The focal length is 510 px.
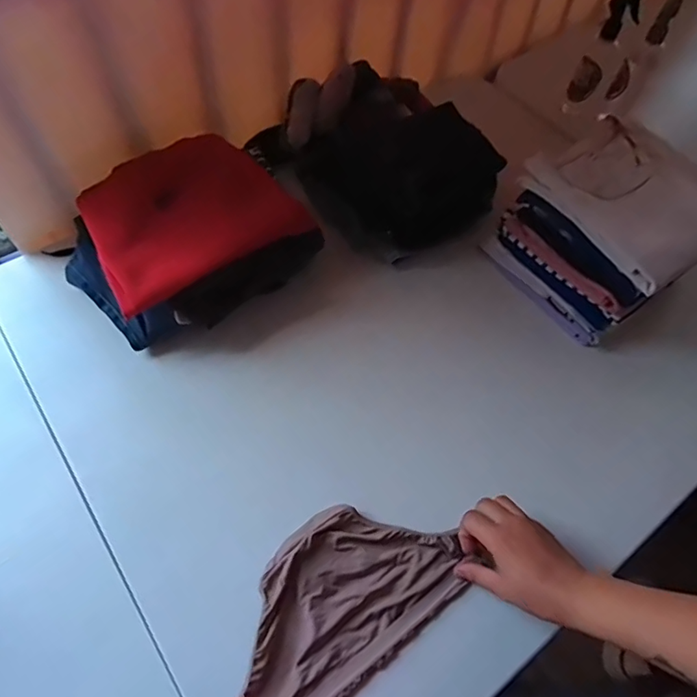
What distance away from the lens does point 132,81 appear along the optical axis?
0.618 meters

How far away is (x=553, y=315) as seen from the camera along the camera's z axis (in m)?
0.692

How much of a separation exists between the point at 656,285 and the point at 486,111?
0.599 meters

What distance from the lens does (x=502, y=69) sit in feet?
3.203

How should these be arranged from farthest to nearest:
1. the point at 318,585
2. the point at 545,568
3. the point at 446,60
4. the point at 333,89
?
the point at 446,60 → the point at 333,89 → the point at 318,585 → the point at 545,568

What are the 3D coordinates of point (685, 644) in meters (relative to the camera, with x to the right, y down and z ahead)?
(0.243, 0.213, 0.365)

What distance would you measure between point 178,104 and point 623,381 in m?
0.740

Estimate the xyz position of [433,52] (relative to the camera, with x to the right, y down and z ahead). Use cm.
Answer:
(15.9, -55.5, 95.2)

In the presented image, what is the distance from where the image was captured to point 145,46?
1.941ft

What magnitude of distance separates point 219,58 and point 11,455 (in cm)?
58.0

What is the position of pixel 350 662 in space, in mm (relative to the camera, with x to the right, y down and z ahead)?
(2, 297, 479)

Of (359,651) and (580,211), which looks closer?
(359,651)

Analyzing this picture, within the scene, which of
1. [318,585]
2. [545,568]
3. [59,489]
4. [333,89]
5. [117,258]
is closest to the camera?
[545,568]

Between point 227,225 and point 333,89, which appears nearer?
point 227,225

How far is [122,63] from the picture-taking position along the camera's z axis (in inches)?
23.46

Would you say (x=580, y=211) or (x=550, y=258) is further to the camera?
(x=550, y=258)

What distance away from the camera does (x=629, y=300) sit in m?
0.598

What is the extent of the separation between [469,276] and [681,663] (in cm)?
50.1

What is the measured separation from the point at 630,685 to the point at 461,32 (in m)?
1.010

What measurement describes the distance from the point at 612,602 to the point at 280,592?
295 millimetres

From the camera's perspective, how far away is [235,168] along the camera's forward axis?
65.8cm

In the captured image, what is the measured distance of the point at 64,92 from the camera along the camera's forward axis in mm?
585

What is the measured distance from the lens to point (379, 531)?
53.9cm
